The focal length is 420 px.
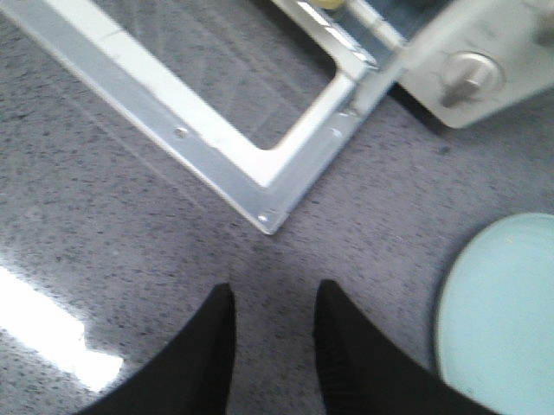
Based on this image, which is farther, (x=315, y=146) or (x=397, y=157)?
(x=397, y=157)

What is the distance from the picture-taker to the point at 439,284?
33.3 centimetres

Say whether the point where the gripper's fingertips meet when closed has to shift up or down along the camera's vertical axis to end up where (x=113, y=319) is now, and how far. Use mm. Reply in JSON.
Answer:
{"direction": "down", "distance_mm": 42}

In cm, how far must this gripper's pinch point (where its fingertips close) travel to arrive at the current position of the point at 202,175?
15.7

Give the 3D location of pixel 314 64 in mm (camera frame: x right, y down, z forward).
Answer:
(27, -107, 338)

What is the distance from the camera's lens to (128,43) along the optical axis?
26.2 centimetres

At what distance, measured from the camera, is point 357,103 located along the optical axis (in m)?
0.298

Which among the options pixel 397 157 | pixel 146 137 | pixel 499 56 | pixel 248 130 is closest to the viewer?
pixel 499 56

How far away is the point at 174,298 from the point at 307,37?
223 mm

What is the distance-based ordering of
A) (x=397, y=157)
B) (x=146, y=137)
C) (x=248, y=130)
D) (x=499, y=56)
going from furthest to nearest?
(x=397, y=157) > (x=248, y=130) > (x=146, y=137) > (x=499, y=56)

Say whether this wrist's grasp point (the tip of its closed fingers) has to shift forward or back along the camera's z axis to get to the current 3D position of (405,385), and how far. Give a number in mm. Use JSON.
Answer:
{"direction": "back", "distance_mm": 50}

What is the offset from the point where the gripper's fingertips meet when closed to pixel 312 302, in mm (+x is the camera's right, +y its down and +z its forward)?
(22, 41, 182)

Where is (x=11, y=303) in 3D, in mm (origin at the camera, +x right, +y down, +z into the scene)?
(-154, 61, 245)

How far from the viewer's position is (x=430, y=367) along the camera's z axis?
0.316 m

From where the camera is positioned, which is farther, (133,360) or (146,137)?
(146,137)

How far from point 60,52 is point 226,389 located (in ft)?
0.759

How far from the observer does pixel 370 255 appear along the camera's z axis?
0.321m

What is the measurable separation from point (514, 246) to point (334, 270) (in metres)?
0.162

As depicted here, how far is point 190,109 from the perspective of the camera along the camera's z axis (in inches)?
10.53

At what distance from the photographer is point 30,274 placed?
0.823 feet

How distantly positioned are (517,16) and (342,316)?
22.1cm

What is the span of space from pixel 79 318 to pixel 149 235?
62 millimetres

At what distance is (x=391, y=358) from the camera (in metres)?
0.077

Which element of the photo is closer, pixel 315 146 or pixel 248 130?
pixel 315 146

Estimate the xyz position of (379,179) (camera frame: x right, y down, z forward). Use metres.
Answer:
(0.079, -0.015, 0.338)

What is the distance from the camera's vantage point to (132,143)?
283 millimetres

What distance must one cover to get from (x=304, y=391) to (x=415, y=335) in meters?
0.095
